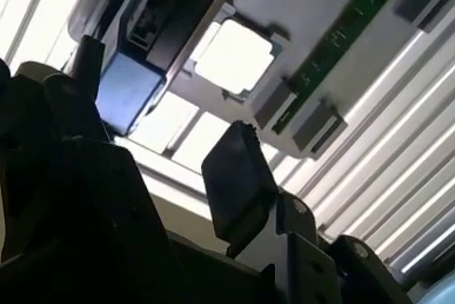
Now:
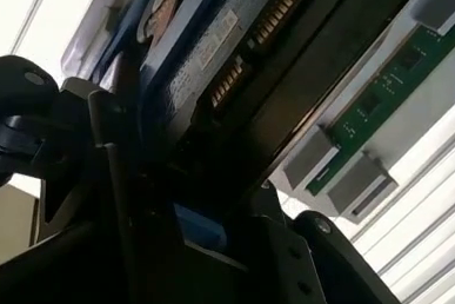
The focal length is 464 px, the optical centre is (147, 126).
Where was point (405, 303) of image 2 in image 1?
[366, 236]
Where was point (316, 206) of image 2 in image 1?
[282, 146]
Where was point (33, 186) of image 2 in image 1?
hidden
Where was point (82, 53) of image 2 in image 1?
[85, 19]
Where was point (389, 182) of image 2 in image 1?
[340, 122]
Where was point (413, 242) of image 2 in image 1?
[369, 180]
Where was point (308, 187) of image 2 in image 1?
[274, 128]
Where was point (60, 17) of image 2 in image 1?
out of view
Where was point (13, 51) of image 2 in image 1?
[28, 20]
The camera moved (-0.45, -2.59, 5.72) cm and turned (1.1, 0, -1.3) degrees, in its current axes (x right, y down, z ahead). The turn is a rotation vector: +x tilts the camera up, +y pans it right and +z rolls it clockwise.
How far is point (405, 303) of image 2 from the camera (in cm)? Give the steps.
Same point in image 1: (366, 236)
Lens distortion: small
Corrected for the turn = (366, 236) rotated by (-1.1, 0, 1.3) degrees = (364, 250)
Disparity in y = 250 − 303 = -53 px
Pixels from centre = 250 − 126 = 124 px
Depth = (focal length × move down − pixels from centre × move ahead) / disparity = (464 × (-2.59) − 124 × 5.72) / (-53) = (-1201.76 − 709.28) / (-53) = -1911.04 / (-53) = 36.1 cm
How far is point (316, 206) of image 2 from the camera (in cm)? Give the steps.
Same point in image 1: (282, 146)
Lens distortion: small
Corrected for the turn = (282, 146) rotated by (-1.1, 0, 1.3) degrees = (282, 158)
Disparity in y = 158 − 206 = -48 px
Pixels from centre = 158 − 126 = 32 px
Depth = (focal length × move down − pixels from centre × move ahead) / disparity = (464 × (-2.59) − 32 × 5.72) / (-48) = (-1201.76 − 183.04) / (-48) = -1384.8 / (-48) = 28.8 cm
